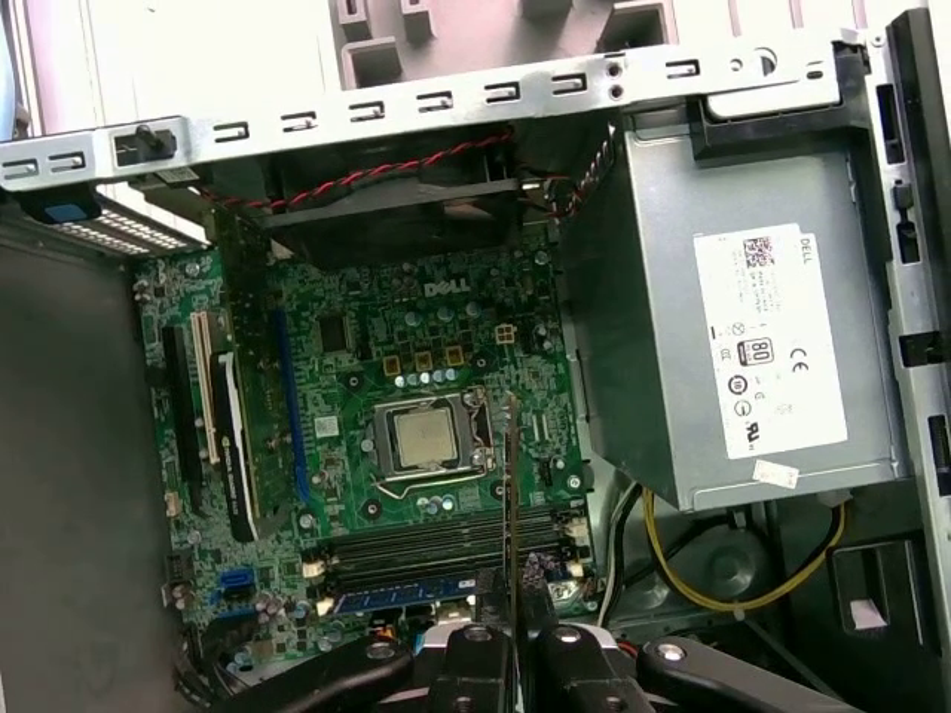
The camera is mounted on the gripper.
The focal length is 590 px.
<question>Can you estimate how wide the CPU socket at pixel (434, 438) actually is? Roughly is fine. Don't use digits.</question>
<answer>sixty-nine millimetres</answer>
<question>The CPU socket at pixel (434, 438) — depth? Roughly is fine. Don't use digits.</question>
<answer>three hundred thirty-eight millimetres</answer>
<question>How far is the motherboard at pixel (351, 412) from me, looking through this camera? Roughly is fine. Don't use digits.</question>
<answer>three hundred forty-four millimetres</answer>
